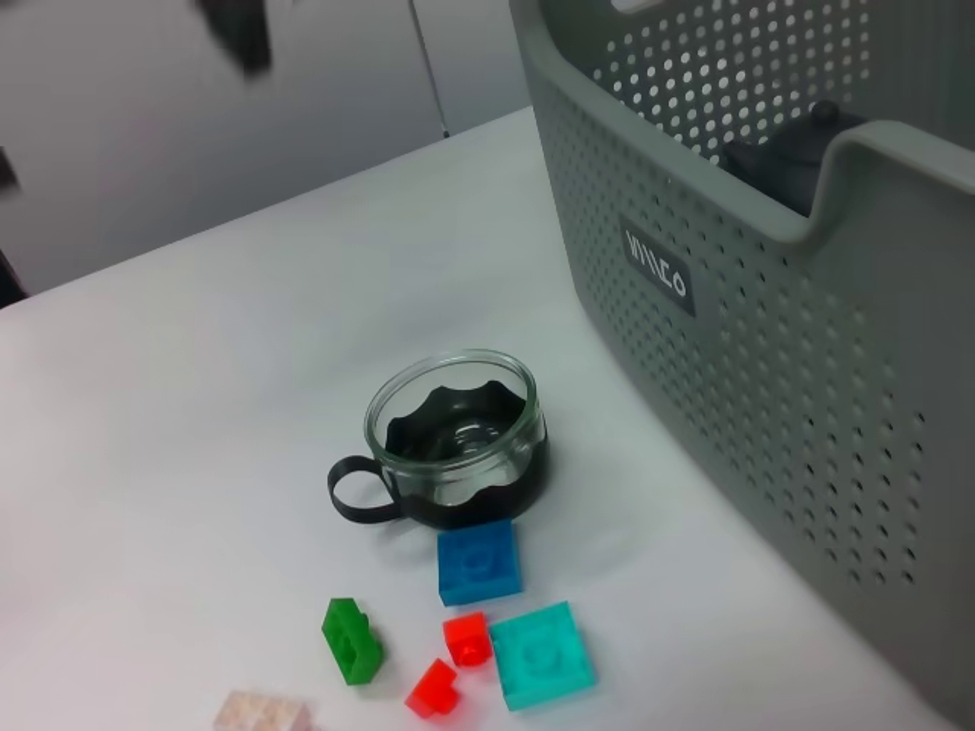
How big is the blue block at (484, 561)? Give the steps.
Real size ≈ 3.2 cm
Edges: (439, 571), (517, 555)
Apparent size = √((517 - 439)² + (571 - 555)²) = 80 px
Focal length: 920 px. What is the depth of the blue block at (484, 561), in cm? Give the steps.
Depth = focal length × real size / apparent size = 920 × 3.2 / 80 = 36.8 cm
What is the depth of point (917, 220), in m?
0.193
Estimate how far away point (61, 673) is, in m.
0.390
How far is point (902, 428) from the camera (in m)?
0.234
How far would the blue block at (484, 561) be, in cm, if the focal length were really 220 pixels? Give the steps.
Depth = focal length × real size / apparent size = 220 × 3.2 / 80 = 8.8 cm
